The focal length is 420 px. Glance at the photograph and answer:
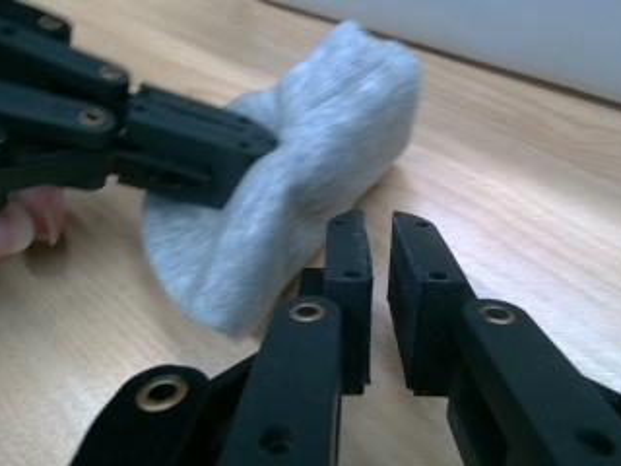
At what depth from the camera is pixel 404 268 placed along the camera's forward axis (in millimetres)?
78

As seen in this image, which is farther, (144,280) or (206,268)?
(144,280)

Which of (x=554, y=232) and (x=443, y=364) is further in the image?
(x=554, y=232)

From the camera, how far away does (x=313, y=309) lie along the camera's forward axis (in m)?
0.067

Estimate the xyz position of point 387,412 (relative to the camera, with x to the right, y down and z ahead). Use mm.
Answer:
(19, 45, 103)

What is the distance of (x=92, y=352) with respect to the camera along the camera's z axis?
0.128 metres

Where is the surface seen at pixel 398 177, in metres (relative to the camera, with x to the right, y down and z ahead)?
(0.030, -0.019, 0.142)

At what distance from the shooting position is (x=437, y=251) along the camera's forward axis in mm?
76

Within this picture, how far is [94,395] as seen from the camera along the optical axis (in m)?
0.121

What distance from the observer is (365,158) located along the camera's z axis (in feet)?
0.325

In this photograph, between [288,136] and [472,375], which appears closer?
[472,375]

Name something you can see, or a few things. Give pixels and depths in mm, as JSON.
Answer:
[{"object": "sock", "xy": [321, 125], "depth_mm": 92}]

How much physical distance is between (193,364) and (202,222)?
4.0 centimetres

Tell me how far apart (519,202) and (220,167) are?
0.298ft

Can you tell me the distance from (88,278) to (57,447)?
5.0cm

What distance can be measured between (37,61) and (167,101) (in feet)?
0.106

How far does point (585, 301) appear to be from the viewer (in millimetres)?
108

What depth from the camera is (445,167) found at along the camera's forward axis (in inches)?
5.52
